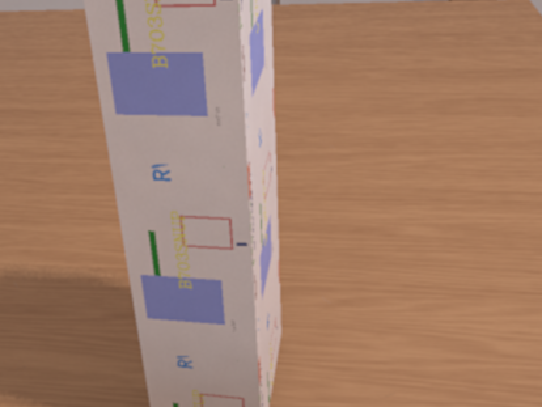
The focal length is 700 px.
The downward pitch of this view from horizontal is 32°.
